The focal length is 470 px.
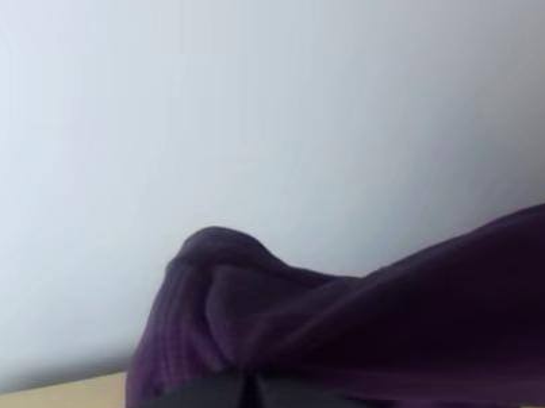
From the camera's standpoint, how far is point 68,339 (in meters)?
0.657

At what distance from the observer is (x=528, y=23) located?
664 mm

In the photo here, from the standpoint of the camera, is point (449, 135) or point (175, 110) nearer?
point (175, 110)

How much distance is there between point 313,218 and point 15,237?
430mm

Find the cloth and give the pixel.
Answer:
(495,300)

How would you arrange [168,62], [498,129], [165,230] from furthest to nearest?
[498,129] → [165,230] → [168,62]

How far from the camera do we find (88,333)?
0.663 meters

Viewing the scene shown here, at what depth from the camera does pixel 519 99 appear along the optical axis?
71.9 centimetres

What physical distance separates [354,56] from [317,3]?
9.0cm

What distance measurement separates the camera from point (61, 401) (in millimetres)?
520

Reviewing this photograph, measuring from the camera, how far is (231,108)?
0.591 metres

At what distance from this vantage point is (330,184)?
67.6 cm

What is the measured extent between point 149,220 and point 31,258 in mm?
180

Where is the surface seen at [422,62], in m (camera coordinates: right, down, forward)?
(0.219, -0.210, 0.638)

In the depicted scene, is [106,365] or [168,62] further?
[106,365]

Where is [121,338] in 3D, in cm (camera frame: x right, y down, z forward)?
(-23.7, 20.8, 68.2)

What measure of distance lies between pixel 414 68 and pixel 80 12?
17.91 inches

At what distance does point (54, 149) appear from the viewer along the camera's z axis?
544 mm
